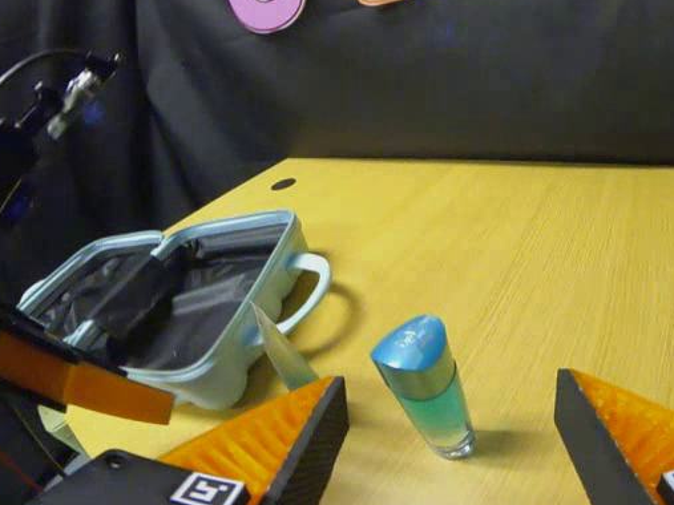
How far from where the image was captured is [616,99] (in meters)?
0.483

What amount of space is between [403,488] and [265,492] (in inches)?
9.30

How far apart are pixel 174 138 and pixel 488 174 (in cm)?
96.7

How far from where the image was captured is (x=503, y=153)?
2.170 ft

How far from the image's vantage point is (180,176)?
1293 millimetres

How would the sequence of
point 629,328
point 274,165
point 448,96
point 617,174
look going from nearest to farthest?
point 629,328
point 617,174
point 448,96
point 274,165

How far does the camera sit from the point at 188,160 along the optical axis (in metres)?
1.237

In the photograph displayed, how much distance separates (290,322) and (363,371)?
9.0cm

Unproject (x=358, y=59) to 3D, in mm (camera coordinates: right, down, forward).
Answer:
(23, -393, 705)

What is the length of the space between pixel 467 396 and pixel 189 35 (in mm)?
1114

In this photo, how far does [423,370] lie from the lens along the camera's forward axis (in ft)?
0.671

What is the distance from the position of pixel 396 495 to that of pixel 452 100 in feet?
2.111

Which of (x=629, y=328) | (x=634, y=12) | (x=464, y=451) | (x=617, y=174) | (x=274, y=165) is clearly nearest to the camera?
(x=464, y=451)

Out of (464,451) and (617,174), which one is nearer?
(464,451)

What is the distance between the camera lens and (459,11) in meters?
0.539

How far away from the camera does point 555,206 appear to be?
0.516 metres

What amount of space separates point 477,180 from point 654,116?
1.007ft

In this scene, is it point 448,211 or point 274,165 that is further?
point 274,165

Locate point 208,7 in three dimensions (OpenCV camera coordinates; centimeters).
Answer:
(-36.3, -64.5, 85.6)

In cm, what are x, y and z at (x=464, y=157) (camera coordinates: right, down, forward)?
(22.4, -19.2, 72.0)

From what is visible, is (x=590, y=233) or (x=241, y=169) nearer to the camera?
(x=590, y=233)

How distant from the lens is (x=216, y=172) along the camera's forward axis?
120.4cm

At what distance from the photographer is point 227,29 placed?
2.806 ft
